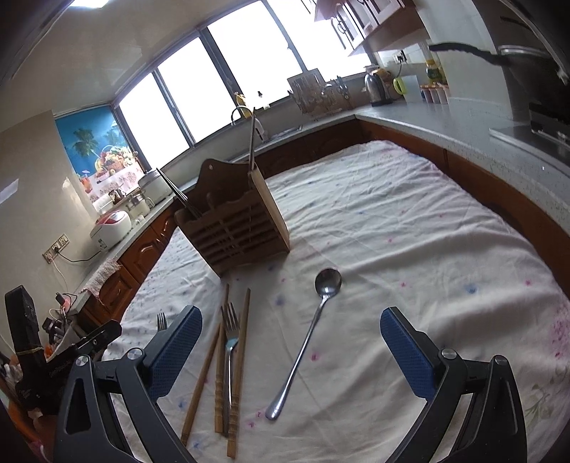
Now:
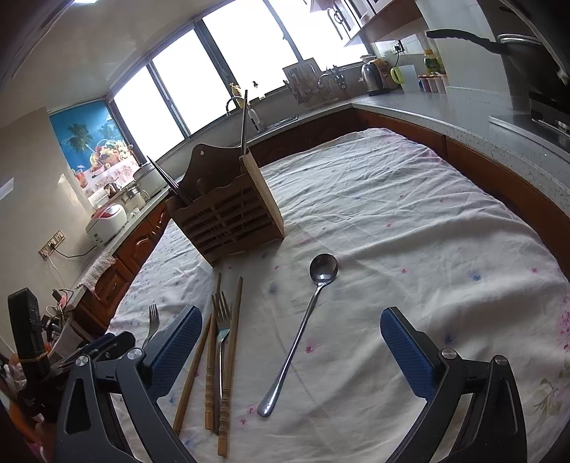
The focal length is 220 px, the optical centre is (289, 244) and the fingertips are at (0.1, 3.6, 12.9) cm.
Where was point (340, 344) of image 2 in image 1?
[343, 353]
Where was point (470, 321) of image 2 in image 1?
[464, 331]
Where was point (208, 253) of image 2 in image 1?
[216, 265]
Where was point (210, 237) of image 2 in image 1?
[218, 249]
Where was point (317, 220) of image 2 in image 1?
[322, 234]
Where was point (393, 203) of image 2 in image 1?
[395, 219]
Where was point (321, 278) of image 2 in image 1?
[326, 291]
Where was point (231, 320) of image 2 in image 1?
[239, 330]
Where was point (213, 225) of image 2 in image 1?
[222, 238]
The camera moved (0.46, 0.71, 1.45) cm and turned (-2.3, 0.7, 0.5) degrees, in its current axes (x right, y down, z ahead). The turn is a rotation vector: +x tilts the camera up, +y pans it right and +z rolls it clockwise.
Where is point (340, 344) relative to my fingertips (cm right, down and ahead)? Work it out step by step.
Match in image 1: (343, 353)
Lens distortion: too large to triangulate
Estimated depth: about 17.2 cm
Right of the camera: about 4.4 cm
Down from the camera: about 8.7 cm
Offset = (right, down, depth) - fingertips = (4.4, 8.7, 17.2) - (0.1, 3.6, 12.9) = (4.3, 5.1, 4.3) cm
Would the fingertips close on that exact spot? no
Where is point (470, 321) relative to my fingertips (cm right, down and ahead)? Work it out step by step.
Match in image 1: (464, 331)
Lens distortion: large, but it has little effect on this depth
Without the rotation = (464, 331) rotated by (2.3, -0.7, -0.5) degrees = (458, 319)
Disparity in x = 458 - 470 = -12 px
Pixels from centre = 458 - 289 = 169 px
Depth = (focal length * move right - pixels from centre * move ahead) / disparity = (220 * 0.46 - 169 * 1.45) / (-12) = (101.2 - 245.05) / (-12) = -143.85 / (-12) = 12.0 cm
Right of the camera: about 14.1 cm
Down from the camera: about 6.0 cm
Offset = (right, down, depth) - fingertips = (14.1, 6.0, 12.0) - (0.1, 3.6, 12.9) = (14.0, 2.4, -0.9) cm
Would the fingertips close on that exact spot? no
